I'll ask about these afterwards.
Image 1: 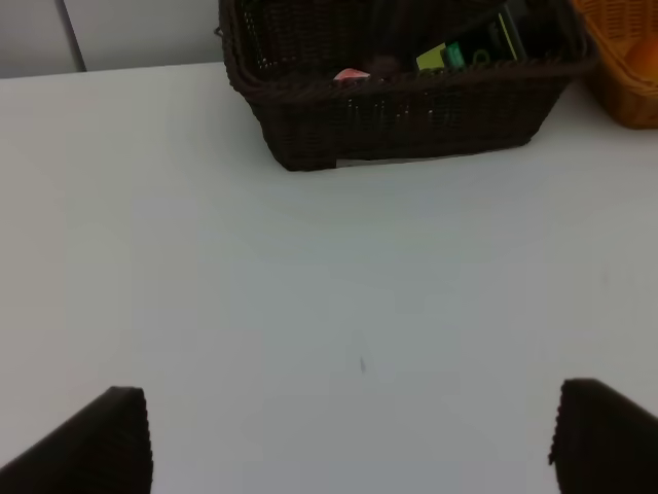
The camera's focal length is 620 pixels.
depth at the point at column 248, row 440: 39 centimetres.
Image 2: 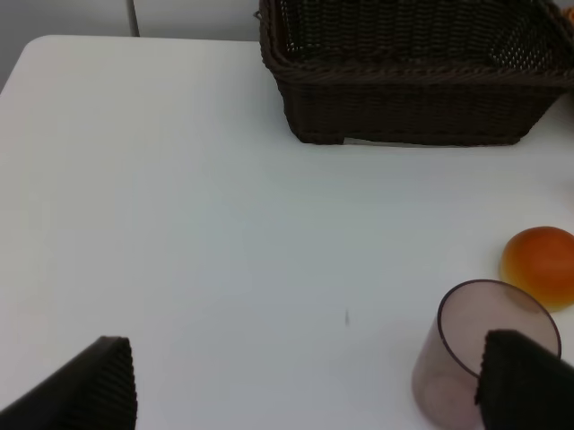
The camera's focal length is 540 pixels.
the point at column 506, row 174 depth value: 53 centimetres.
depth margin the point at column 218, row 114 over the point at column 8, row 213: 10 centimetres.
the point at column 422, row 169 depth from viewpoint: 53 centimetres.
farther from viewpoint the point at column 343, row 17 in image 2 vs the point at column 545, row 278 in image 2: The point at column 343, row 17 in image 2.
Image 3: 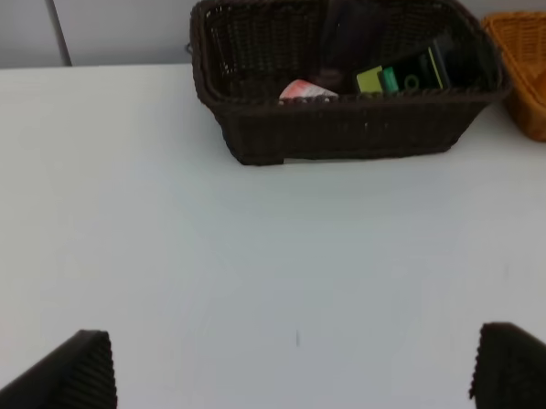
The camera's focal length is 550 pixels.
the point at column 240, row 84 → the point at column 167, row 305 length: 29 centimetres.
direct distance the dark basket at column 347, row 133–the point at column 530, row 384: 45 centimetres.
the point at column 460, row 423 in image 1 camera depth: 39 centimetres.
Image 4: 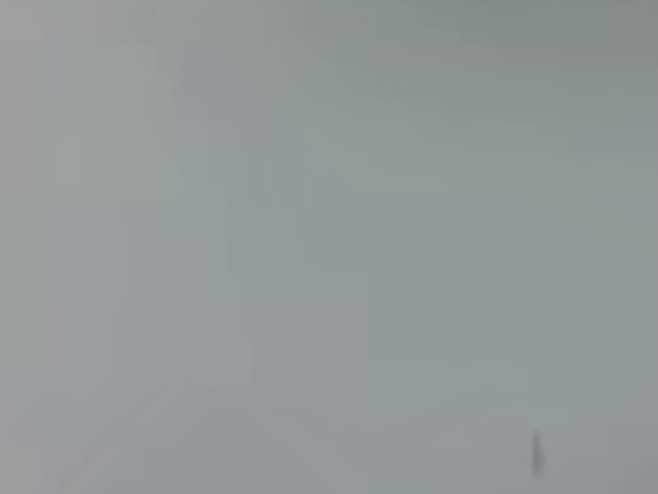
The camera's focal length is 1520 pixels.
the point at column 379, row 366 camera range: 44 centimetres.
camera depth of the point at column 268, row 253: 46 centimetres.
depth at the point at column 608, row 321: 45 centimetres.
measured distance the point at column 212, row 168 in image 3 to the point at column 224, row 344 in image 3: 20 centimetres.
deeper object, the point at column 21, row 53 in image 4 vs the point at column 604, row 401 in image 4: The point at column 21, row 53 in image 4.
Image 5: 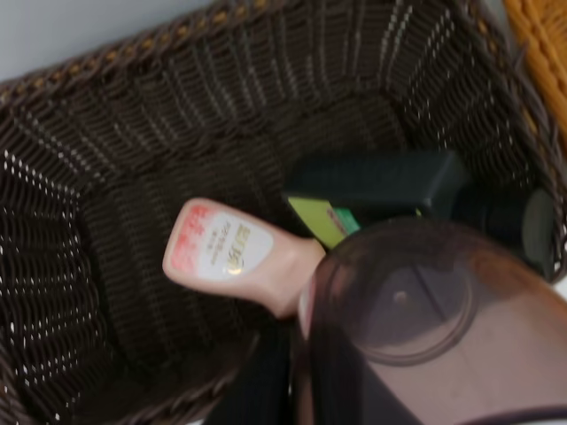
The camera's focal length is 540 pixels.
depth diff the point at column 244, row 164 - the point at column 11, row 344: 9 centimetres.
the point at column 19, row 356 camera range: 26 centimetres.
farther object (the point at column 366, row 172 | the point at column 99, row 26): The point at column 99, row 26.
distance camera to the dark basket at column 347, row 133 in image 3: 54 centimetres.
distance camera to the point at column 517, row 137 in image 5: 27 centimetres.
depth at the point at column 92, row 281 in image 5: 34 centimetres.
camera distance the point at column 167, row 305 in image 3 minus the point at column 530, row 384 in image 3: 36 centimetres.
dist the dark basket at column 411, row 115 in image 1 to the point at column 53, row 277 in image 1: 30 centimetres.
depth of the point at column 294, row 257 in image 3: 50 centimetres.
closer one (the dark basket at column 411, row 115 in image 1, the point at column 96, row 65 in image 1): The dark basket at column 411, row 115 in image 1.
